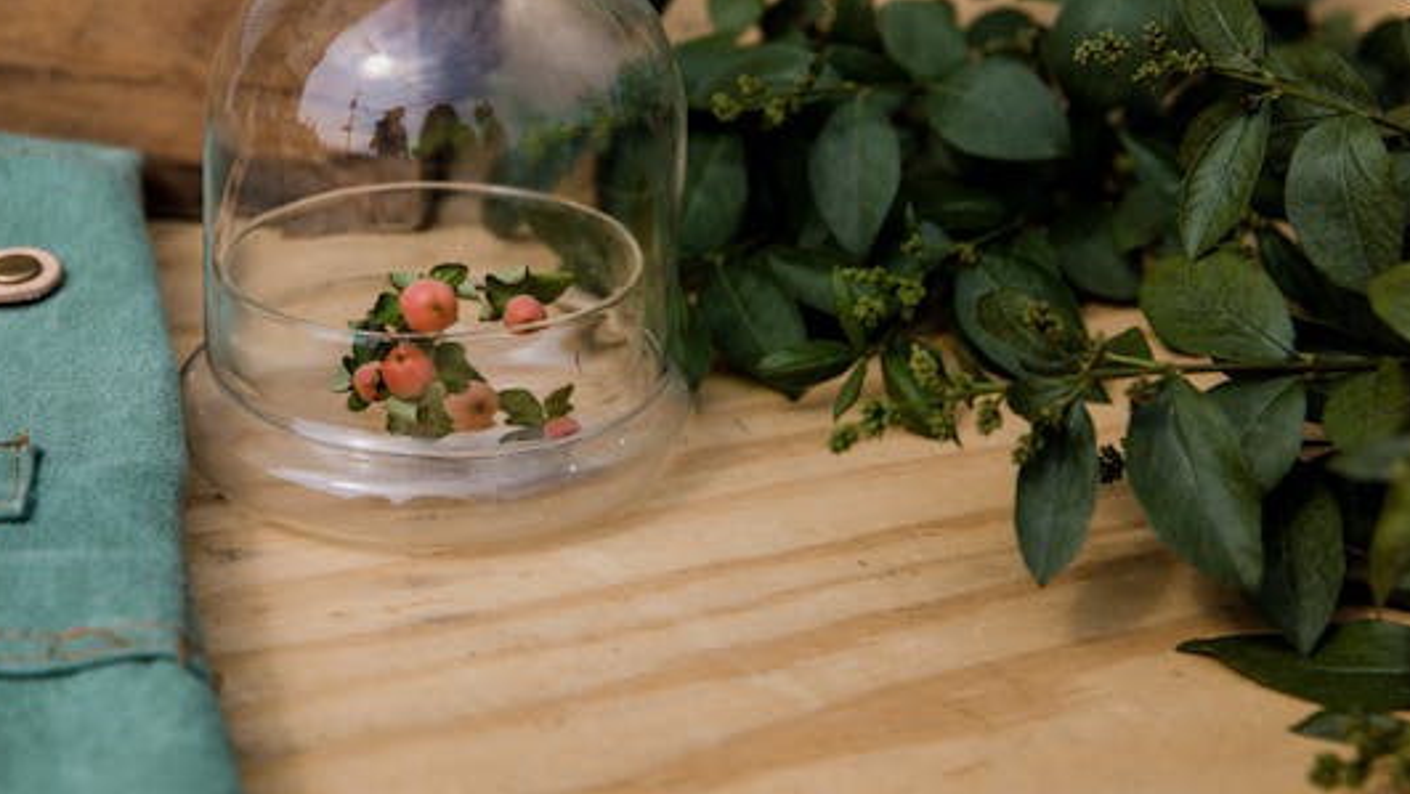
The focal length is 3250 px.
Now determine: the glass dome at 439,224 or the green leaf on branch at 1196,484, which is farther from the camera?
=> the glass dome
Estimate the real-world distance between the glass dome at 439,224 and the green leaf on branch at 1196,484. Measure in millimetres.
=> 197 mm
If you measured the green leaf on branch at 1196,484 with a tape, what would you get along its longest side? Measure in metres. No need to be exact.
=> 0.04 m
